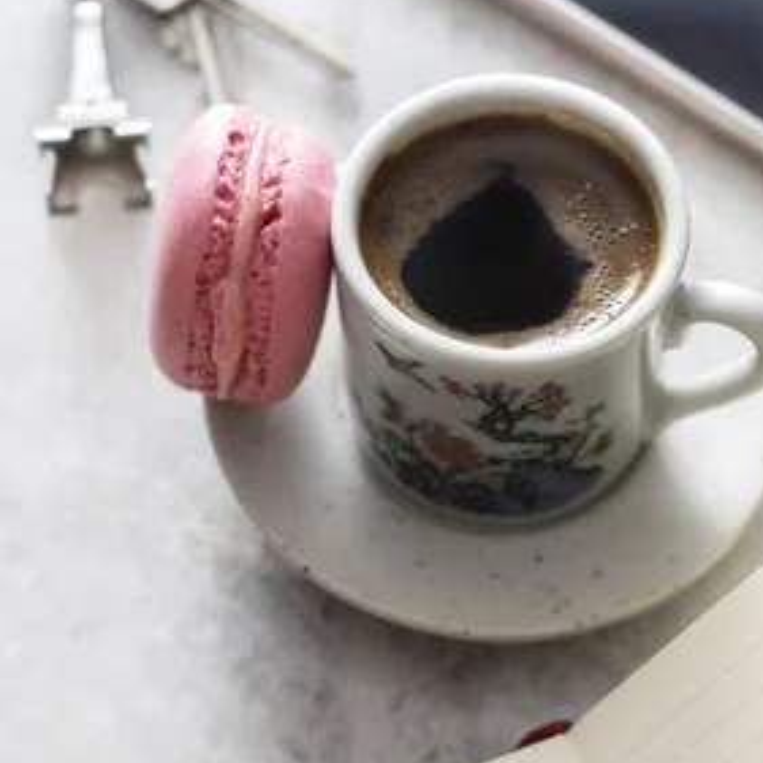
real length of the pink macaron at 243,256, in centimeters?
It's 4.3 centimeters long.
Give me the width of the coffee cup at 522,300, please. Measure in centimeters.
Approximately 5.4 centimeters.
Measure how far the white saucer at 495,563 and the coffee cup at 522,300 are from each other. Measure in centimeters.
I get 4.4 centimeters.
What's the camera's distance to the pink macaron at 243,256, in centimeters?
The camera is 49.9 centimeters from the pink macaron at 243,256.
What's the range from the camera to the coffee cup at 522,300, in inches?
Depth: 20.2 inches.
